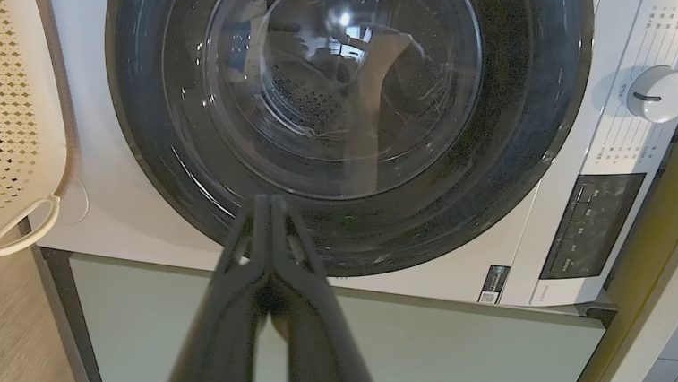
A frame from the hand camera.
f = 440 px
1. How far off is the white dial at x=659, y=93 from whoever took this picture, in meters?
0.449 m
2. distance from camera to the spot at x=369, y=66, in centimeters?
47.1 cm
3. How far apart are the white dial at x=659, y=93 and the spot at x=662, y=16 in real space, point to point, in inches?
2.8 in
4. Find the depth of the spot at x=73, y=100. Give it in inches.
19.1 in
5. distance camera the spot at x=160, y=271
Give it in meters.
0.612 m
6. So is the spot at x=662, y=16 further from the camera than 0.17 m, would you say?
yes
